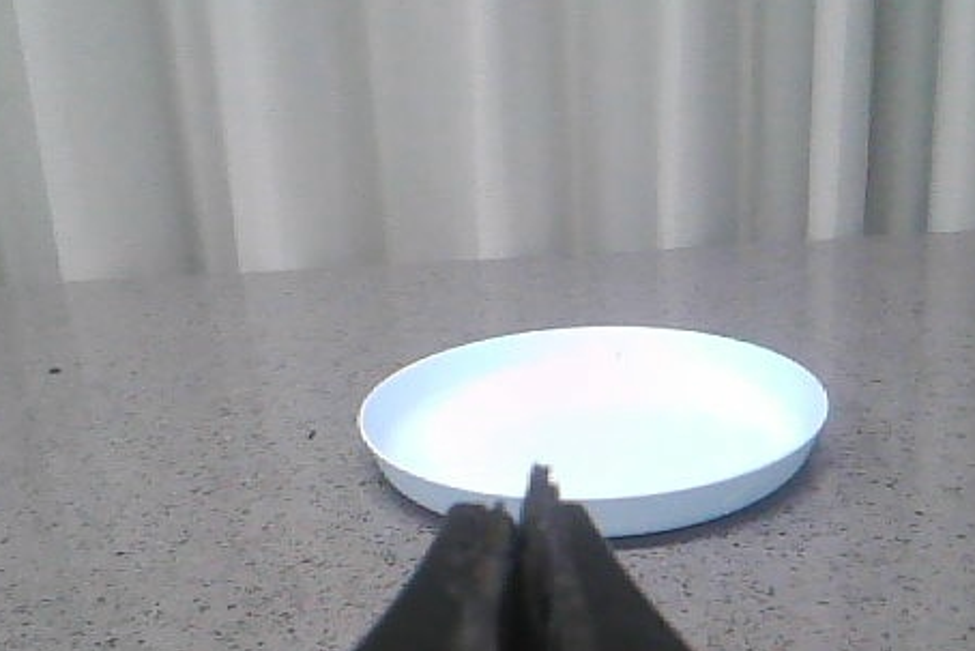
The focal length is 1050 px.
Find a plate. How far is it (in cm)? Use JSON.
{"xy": [660, 428], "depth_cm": 44.1}
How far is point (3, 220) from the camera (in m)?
0.780
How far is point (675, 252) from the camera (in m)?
0.745
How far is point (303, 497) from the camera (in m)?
0.399
